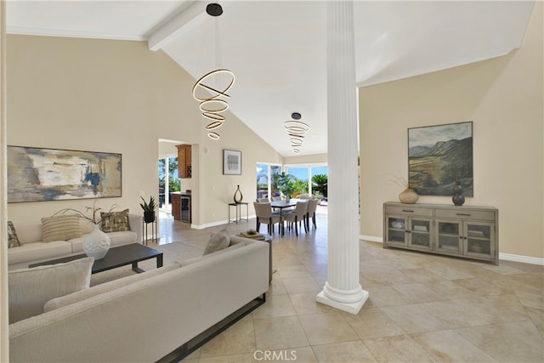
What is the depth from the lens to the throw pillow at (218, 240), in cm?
266.8
